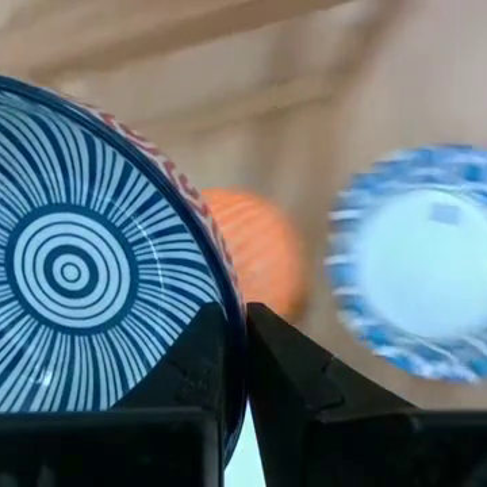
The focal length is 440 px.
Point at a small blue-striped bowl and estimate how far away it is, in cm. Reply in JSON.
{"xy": [453, 268], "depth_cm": 37.1}
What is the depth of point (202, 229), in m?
0.097
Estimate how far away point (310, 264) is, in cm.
38.9
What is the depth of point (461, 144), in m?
0.383
